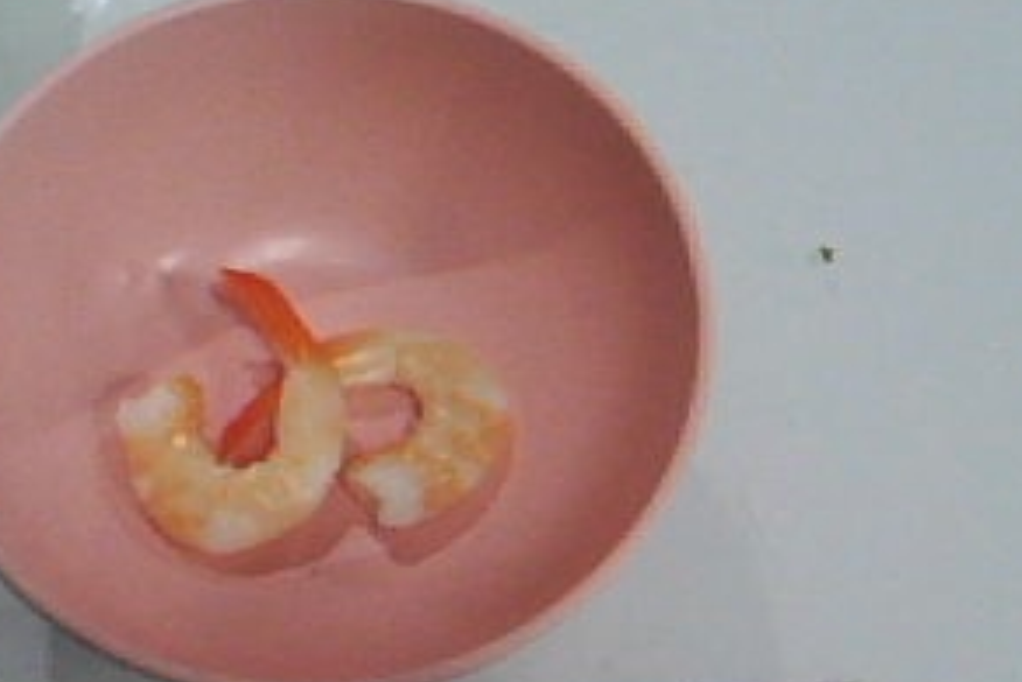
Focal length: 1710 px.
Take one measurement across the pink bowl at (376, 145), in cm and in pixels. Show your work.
True size: about 13.3 cm
Edges: (42, 607), (579, 71)
Size in pixels = sqrt((579 - 42)^2 + (607 - 71)^2) = 759 px
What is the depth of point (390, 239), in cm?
34.2
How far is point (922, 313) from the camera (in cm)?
34.9
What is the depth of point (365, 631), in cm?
30.4
